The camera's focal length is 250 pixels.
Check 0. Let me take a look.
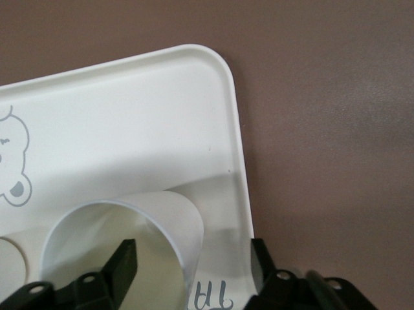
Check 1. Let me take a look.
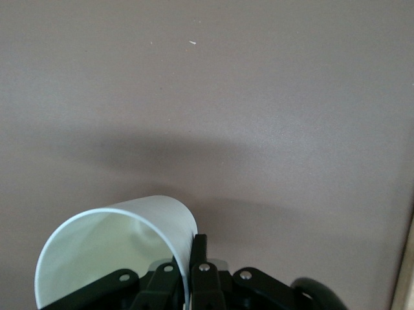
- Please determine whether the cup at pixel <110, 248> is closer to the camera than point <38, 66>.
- yes
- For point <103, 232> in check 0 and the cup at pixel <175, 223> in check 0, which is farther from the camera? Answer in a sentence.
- For point <103, 232> in check 0 versus the cup at pixel <175, 223> in check 0, the deeper object is point <103, 232> in check 0.
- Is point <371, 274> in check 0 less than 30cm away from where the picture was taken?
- yes
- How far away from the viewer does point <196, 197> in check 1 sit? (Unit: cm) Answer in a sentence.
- The z-distance from the camera to point <196, 197> in check 1 is 23.9cm.
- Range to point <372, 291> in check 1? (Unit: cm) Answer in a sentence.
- Measured from the camera, point <372, 291> in check 1 is 23.0cm away.
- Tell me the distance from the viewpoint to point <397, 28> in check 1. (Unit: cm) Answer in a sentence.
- The camera sees point <397, 28> in check 1 at a depth of 22.0cm.
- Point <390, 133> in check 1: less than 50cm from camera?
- yes
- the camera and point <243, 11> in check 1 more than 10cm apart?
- yes
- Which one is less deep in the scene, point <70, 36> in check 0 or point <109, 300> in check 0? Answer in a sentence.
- Comparing point <70, 36> in check 0 with point <109, 300> in check 0, the nearer to the camera is point <109, 300> in check 0.
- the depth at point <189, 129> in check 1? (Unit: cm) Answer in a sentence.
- The z-distance from the camera to point <189, 129> in check 1 is 23.7cm.
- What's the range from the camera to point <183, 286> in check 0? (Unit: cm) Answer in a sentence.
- Measured from the camera, point <183, 286> in check 0 is 16.1cm away.
